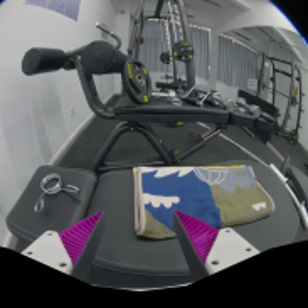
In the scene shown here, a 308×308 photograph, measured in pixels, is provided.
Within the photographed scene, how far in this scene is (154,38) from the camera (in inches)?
132.44

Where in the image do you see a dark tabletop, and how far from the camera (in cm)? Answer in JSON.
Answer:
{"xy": [103, 197], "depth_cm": 31.4}

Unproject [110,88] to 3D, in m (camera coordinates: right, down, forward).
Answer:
(-1.000, -1.563, 3.132)

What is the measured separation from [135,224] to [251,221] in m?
0.272

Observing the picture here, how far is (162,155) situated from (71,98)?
1.180 metres

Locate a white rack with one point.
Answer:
(167,38)

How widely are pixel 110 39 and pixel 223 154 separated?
10.401ft

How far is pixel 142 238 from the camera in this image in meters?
0.238

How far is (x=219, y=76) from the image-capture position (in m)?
4.113

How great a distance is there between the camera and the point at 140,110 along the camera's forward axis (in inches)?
27.29

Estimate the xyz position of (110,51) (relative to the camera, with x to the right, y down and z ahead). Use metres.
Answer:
(-0.142, -0.362, 0.406)

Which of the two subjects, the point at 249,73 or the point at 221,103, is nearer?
the point at 221,103

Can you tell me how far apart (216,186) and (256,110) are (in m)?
0.807

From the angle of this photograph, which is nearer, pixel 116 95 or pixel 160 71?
pixel 116 95

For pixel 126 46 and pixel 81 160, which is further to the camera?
pixel 126 46

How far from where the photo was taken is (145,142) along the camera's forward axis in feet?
5.402

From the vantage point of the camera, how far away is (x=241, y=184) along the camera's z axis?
0.354 metres

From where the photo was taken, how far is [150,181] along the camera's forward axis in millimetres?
346

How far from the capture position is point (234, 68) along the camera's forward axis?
388.5 centimetres

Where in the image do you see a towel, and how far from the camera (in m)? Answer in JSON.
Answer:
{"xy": [175, 194], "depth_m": 0.323}
